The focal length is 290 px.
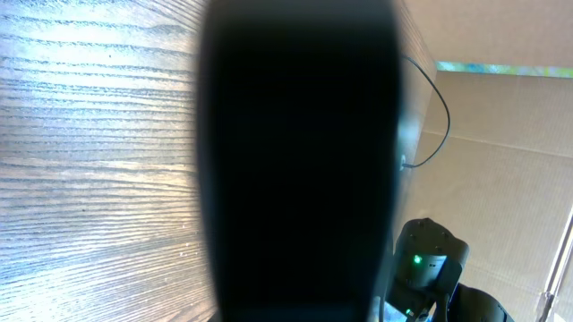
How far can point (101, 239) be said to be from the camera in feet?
0.758

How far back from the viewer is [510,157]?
0.876m

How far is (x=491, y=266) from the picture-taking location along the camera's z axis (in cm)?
87.6

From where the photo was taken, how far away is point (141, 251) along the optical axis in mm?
262

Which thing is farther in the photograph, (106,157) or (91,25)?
(106,157)

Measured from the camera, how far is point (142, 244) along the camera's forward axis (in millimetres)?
262

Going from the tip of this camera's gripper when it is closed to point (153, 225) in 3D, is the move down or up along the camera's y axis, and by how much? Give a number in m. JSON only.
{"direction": "down", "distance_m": 0.025}

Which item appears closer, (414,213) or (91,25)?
(91,25)

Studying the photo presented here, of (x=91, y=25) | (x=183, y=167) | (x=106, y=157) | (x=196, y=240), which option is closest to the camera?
(x=91, y=25)

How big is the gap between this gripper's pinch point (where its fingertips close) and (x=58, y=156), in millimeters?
188

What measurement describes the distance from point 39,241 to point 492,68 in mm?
1139

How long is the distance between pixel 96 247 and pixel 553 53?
1012 mm

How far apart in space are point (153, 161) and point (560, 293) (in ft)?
3.550

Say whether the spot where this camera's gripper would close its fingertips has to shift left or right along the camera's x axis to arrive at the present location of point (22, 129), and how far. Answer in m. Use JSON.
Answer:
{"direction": "left", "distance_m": 0.162}

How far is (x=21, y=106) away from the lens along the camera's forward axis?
0.573 ft

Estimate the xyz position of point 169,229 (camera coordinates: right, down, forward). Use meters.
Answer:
(-0.114, 0.066, 0.280)

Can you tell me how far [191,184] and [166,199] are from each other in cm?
2.8

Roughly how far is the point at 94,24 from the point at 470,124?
3.443 ft

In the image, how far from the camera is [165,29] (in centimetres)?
23.2

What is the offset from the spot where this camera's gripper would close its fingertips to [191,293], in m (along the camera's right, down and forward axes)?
(-0.106, 0.113, 0.226)

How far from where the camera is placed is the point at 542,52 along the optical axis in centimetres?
72.6

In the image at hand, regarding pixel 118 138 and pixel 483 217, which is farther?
pixel 483 217

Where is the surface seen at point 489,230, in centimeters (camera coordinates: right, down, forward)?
(62.1, 21.1, 88.5)

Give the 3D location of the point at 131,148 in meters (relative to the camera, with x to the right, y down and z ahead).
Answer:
(-0.126, -0.010, 0.233)

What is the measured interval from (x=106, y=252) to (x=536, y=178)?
1060 millimetres

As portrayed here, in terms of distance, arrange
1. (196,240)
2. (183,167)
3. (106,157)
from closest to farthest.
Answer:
(106,157)
(183,167)
(196,240)

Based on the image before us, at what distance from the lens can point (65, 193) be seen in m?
0.204
